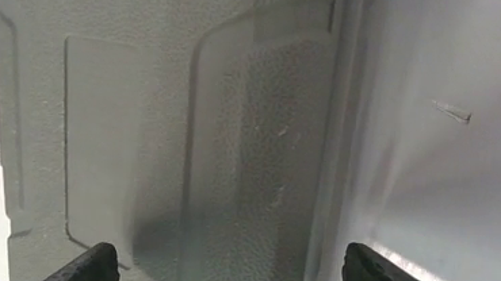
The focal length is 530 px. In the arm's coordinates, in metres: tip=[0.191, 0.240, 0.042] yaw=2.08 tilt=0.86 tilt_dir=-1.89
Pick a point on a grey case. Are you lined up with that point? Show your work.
Grey case: pixel (172, 79)
Going straight down, the gripper lands at: (229, 252)
Offset right in the picture ≈ -0.006 m
Offset up in the picture ≈ 0.048 m
Picture right, in the arm's axes = (cos(yaw), sin(yaw)) = (cos(2.08), sin(2.08)) = (-0.487, 0.873)
Picture up, in the arm's axes = (-sin(yaw), cos(yaw)) = (-0.873, -0.487)
Move = offset right · picture right + offset up · picture up = -0.006 · (-0.487, 0.873) + 0.048 · (-0.873, -0.487) = (-0.039, -0.029) m
Target = tip + move = (0.191, 0.240) + (-0.039, -0.029) = (0.152, 0.211) m
Distance to move = √((-0.039)² + (-0.029)²) = 0.049 m
Lined up (within 0.02 m)? 0.049 ≥ 0.02, so no
